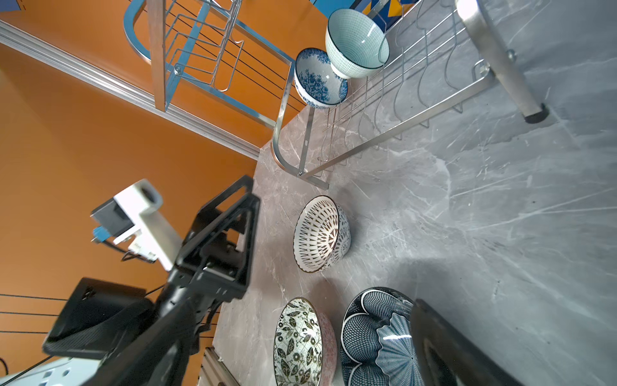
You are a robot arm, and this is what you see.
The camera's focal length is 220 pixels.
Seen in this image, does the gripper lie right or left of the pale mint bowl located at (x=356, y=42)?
left
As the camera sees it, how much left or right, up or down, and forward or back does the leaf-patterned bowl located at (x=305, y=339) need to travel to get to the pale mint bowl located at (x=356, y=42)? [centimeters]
9.3 to the right, 47.0 up and 4.1 forward
